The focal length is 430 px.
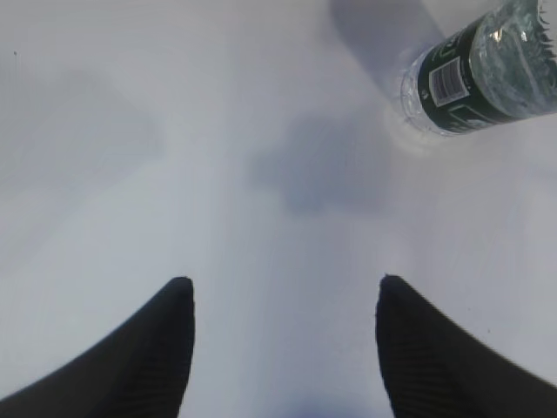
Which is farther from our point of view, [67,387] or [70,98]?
[70,98]

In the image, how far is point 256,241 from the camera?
26.8 centimetres

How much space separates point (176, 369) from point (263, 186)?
0.174 metres

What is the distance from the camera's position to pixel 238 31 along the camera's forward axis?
0.867ft

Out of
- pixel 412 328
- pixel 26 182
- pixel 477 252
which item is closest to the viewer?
pixel 412 328

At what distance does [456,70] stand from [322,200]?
0.108 meters

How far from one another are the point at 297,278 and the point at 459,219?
120mm

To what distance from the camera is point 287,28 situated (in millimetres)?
271

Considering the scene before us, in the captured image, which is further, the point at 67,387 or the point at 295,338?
the point at 295,338

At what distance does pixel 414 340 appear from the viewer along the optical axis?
0.092m

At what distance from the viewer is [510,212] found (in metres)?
0.303

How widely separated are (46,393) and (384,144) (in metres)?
0.250

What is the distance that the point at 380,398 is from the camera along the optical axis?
0.937ft

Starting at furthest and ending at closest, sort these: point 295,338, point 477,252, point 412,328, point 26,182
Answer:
point 477,252, point 295,338, point 26,182, point 412,328

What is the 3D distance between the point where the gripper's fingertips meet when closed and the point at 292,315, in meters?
0.160

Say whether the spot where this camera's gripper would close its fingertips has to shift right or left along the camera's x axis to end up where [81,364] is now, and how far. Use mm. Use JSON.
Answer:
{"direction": "left", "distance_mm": 37}

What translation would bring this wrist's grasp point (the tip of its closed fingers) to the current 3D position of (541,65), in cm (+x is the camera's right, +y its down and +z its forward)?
(10.5, -8.5, 5.6)

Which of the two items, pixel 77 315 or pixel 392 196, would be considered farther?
pixel 392 196

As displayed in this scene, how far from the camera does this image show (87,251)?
0.817 ft

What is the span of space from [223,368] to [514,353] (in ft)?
0.672

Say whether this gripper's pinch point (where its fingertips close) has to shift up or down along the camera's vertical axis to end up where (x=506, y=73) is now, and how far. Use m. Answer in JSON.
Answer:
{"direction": "up", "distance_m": 0.086}

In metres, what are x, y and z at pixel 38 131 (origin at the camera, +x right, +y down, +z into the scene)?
(-0.135, -0.036, 0.243)

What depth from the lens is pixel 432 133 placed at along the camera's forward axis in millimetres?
291

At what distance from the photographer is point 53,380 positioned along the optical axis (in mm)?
71

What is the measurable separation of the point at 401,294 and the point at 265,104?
0.611 feet

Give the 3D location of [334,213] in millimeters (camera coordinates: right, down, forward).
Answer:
(37, 12, 278)

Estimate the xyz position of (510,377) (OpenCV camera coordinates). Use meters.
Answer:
(0.039, 0.031, 0.072)
